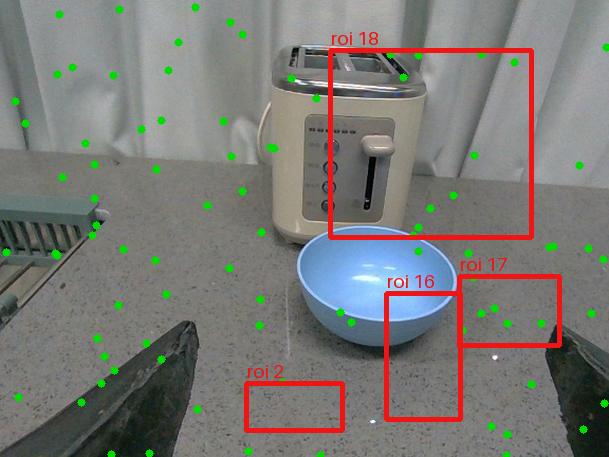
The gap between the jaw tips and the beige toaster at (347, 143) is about 0.33 meters.
